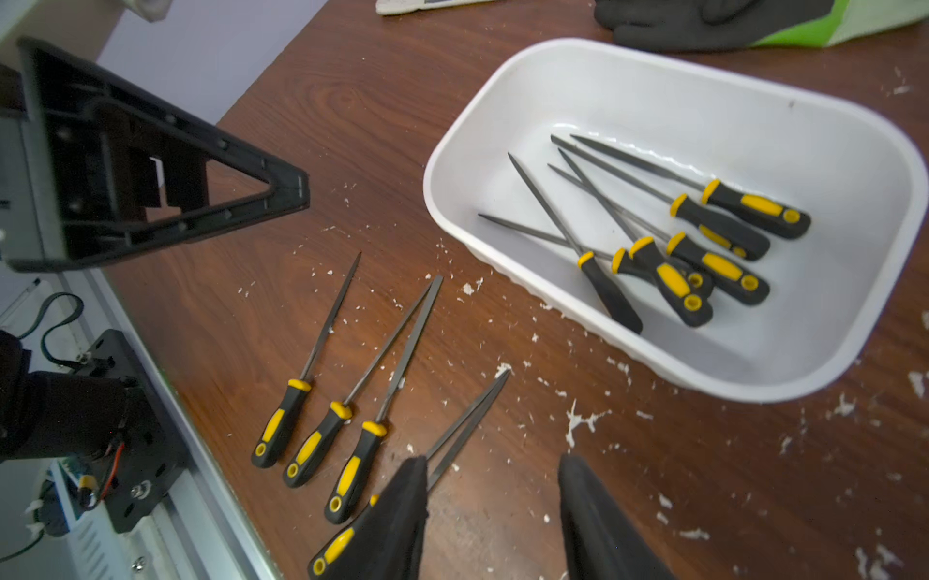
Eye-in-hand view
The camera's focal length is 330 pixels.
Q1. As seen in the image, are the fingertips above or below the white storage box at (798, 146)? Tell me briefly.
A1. The fingertips appear below the white storage box at (798, 146) in the image.

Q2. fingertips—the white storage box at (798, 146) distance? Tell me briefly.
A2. 24.2 cm in a straight line.

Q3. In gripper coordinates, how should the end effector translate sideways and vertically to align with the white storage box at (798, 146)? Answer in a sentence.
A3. The gripper should go 18.3 cm right and 7.4 cm up.

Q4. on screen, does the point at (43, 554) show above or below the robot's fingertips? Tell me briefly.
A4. The point at (43, 554) appears below the robot's fingertips in the camera image.

